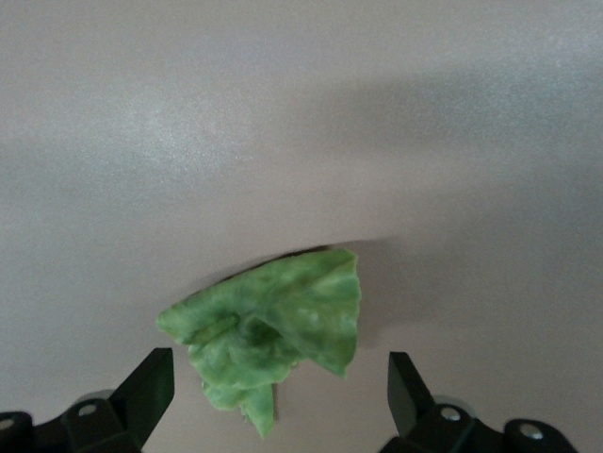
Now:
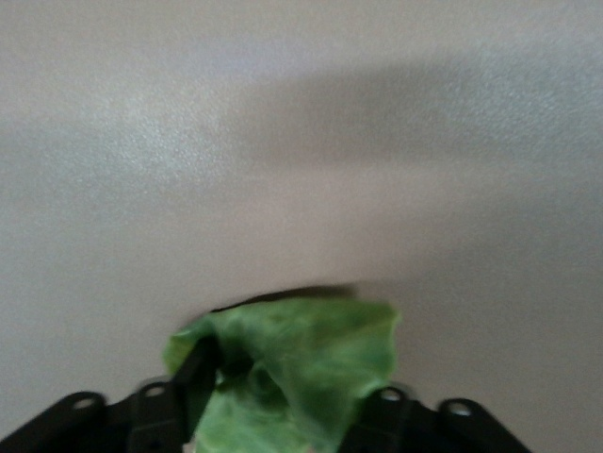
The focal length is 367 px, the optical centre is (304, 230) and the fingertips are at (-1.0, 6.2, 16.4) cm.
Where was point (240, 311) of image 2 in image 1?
[235, 279]
